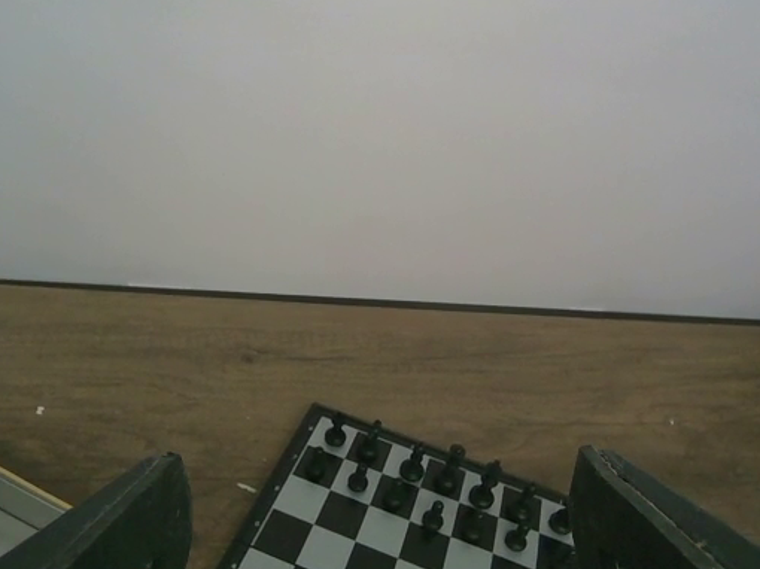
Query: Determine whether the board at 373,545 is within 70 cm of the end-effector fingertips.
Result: yes
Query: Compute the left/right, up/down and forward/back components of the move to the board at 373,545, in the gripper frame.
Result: left: 0.5 cm, down: 27.1 cm and forward: 21.7 cm
